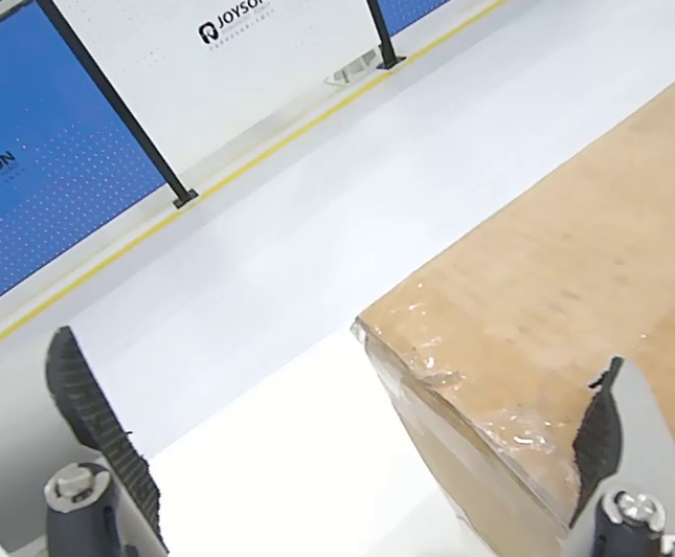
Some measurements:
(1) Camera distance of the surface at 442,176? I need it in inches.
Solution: 73.8 inches
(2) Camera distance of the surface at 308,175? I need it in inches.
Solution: 91.8 inches
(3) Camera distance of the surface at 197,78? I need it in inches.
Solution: 101.3 inches
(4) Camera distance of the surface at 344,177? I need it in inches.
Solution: 85.5 inches
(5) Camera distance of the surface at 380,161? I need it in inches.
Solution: 84.6 inches
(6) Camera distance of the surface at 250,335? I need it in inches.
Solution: 64.4 inches
